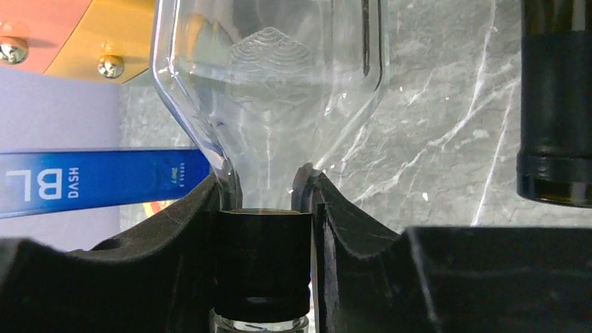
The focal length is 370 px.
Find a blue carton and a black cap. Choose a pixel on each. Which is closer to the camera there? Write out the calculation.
Blue carton: pixel (62, 185), depth: about 35.9 cm
Black cap: pixel (261, 258), depth: about 10.3 cm
Comparison: 10.3 < 35.9
Answer: black cap
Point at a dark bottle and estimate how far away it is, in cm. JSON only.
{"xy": [571, 99], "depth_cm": 11.4}
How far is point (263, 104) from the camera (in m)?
0.099
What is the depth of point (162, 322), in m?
0.067
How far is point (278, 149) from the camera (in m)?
0.107
